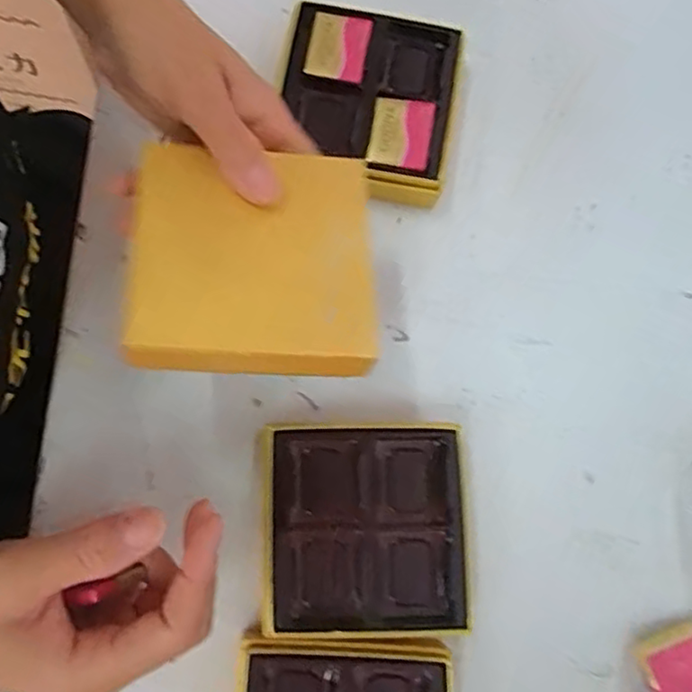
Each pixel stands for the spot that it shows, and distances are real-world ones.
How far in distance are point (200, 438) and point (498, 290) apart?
18.2 cm

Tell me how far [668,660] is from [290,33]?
0.381 m

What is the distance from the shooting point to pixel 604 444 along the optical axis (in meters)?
0.355

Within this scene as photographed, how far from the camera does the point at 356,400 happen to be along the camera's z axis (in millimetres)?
347

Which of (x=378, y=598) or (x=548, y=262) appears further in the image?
(x=548, y=262)

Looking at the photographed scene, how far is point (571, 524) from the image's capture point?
0.346m

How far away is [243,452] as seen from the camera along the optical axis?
1.086 feet

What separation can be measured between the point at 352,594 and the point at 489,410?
121mm

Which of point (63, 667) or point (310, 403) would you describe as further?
point (310, 403)

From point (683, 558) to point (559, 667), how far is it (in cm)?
8.4

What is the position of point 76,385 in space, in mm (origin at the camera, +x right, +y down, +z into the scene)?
(-143, 21, 330)

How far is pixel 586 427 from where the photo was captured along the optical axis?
356mm

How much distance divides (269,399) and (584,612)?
0.192m

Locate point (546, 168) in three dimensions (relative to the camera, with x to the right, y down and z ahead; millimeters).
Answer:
(115, -103, 385)

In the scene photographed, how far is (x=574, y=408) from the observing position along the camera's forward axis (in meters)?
0.358

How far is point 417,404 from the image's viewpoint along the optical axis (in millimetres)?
351

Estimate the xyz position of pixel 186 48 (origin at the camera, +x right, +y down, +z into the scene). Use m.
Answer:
(-0.067, -0.125, 0.266)

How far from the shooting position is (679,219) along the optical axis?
388mm

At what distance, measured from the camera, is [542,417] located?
14.04 inches

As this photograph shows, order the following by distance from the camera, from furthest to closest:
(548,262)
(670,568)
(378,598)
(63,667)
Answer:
(548,262) → (670,568) → (378,598) → (63,667)

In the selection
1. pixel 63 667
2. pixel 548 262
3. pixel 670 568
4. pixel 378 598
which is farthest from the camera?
pixel 548 262

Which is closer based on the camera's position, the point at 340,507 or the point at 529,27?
the point at 340,507

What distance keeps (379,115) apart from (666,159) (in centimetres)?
17.4
